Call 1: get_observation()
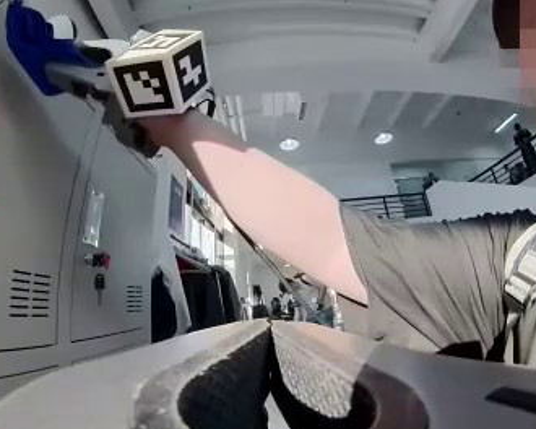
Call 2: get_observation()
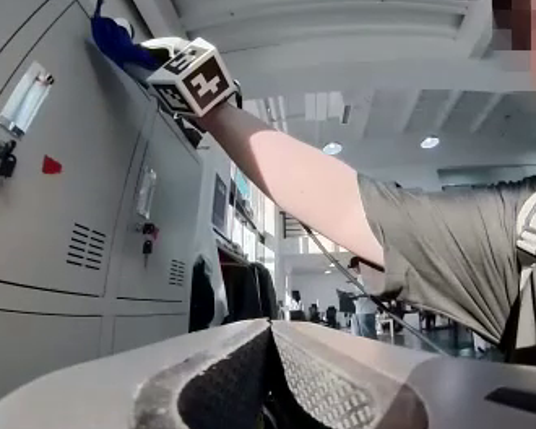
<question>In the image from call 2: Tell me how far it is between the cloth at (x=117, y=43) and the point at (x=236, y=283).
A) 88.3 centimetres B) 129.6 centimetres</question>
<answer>B</answer>
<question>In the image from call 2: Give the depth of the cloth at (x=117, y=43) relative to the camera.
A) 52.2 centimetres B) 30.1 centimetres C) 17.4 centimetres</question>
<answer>B</answer>
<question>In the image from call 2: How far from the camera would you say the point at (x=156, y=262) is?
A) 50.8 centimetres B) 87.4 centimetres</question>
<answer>A</answer>
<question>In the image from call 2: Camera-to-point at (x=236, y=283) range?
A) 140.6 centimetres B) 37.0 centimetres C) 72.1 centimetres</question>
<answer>A</answer>
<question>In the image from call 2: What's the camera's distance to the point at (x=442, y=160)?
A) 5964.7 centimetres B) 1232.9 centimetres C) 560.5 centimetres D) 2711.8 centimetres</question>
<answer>C</answer>
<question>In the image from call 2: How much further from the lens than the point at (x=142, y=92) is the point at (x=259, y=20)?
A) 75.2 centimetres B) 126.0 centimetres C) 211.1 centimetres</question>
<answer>A</answer>
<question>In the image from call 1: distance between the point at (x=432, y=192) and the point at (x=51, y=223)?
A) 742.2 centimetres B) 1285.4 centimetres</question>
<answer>A</answer>
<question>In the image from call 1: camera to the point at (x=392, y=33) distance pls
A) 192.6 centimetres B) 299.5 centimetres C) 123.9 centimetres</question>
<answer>C</answer>
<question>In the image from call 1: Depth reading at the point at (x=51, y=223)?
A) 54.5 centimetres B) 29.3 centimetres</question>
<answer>B</answer>
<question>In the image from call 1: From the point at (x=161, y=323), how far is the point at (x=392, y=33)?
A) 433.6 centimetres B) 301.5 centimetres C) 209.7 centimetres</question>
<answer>C</answer>
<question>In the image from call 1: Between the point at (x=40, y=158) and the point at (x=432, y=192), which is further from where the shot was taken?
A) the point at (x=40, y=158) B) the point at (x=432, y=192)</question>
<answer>B</answer>
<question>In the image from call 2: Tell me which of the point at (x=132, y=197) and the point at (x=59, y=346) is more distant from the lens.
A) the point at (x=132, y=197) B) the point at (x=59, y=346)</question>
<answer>A</answer>
